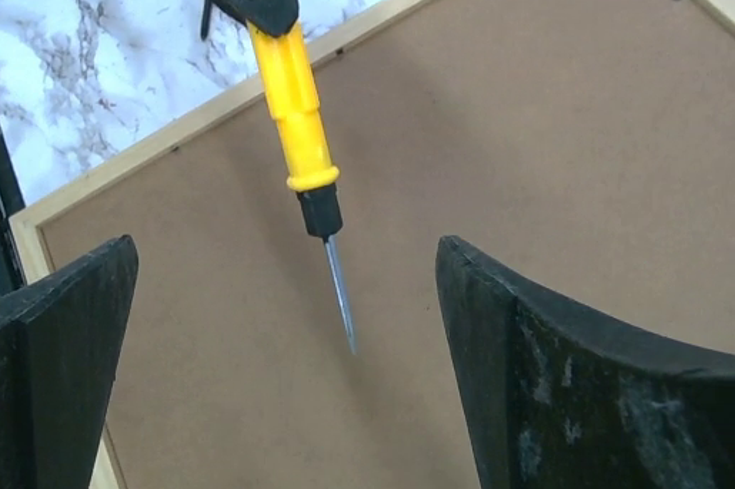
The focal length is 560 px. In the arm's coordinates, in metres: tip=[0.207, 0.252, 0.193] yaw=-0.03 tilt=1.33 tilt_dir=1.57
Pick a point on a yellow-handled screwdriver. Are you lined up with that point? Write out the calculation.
Yellow-handled screwdriver: pixel (283, 62)
Going straight down, the gripper lands at: (331, 348)
Error right in the image ≈ -0.002 m
Error up in the image ≈ 0.065 m
Image right, in the arm's axes = (cos(yaw), sin(yaw)) = (cos(-0.03), sin(-0.03)) = (1.000, -0.030)
Image up, in the arm's axes = (-sin(yaw), cos(yaw)) = (0.030, 1.000)
Move = error right × image right + error up × image up = -0.002 × (1.000, -0.030) + 0.065 × (0.030, 1.000) = (0.000, 0.065) m
Target = tip + move = (0.207, 0.252) + (0.000, 0.065) = (0.207, 0.317) m
Distance to move = √(0.000² + 0.065²) = 0.065 m
Lined up (within 0.02 m)? 0.065 ≥ 0.02, so no
